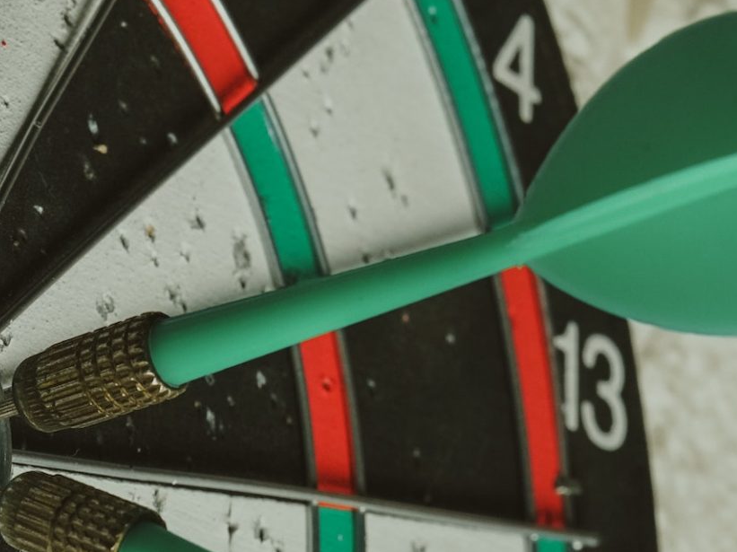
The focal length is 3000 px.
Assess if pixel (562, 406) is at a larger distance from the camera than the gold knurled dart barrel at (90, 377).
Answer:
yes
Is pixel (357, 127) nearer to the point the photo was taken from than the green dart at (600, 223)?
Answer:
no
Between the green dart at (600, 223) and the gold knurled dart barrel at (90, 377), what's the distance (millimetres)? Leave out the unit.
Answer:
52
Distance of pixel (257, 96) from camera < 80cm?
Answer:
yes
